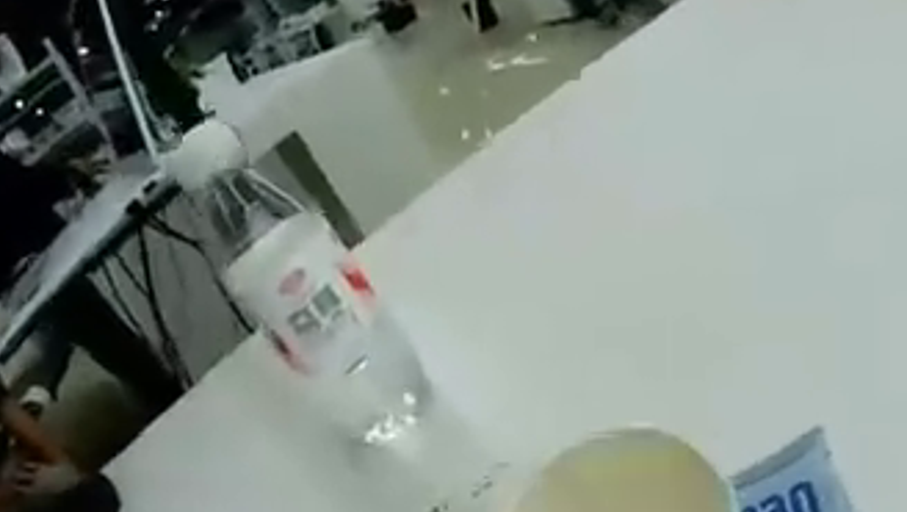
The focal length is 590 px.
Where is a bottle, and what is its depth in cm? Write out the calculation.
Position in the image: (297, 280)
Edges: (267, 337), (358, 269)
Apparent span = √((358 − 267)² + (337 − 269)²) = 114 px
Physical span ≈ 5.1 cm
Depth = focal length × physical span ÷ apparent span = 590 × 5.1 ÷ 114 = 26.4 cm
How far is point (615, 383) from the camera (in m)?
0.259
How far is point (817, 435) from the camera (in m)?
0.158
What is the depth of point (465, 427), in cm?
28.1
